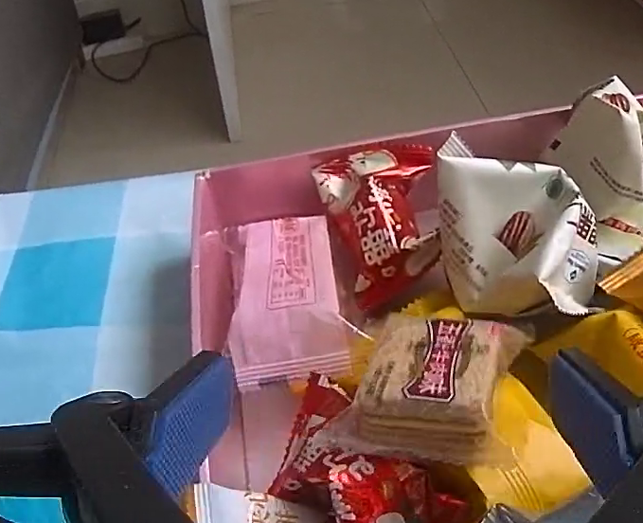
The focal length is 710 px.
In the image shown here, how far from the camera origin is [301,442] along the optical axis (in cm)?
20.8

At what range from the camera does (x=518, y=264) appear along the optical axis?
224mm

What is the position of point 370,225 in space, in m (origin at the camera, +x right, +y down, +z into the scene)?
(0.019, -0.014, 0.276)

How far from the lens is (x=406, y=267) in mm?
274

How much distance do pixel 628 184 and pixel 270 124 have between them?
0.718 meters

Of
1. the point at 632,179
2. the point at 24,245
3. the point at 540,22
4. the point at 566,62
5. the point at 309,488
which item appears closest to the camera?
the point at 309,488

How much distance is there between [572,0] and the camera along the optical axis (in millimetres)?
1103

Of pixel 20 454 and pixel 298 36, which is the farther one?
pixel 298 36

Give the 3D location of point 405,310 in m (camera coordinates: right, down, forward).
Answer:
(0.031, 0.018, 0.258)

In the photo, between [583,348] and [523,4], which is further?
[523,4]

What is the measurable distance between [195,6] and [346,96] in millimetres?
323

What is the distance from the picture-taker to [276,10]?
3.788 ft

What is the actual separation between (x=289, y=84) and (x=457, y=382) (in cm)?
87.0

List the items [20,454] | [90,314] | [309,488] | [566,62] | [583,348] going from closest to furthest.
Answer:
1. [20,454]
2. [309,488]
3. [583,348]
4. [90,314]
5. [566,62]

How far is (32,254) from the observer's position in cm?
33.2

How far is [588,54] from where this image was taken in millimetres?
987

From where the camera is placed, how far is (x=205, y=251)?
10.70 inches

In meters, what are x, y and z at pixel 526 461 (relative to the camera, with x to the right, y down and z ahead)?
(0.056, 0.057, 0.188)

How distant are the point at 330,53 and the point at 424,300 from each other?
84.7 centimetres

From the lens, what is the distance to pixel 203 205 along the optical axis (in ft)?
0.939

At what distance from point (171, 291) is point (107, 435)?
0.725ft

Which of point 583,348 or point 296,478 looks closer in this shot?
point 296,478

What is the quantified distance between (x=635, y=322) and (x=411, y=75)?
82.4 centimetres
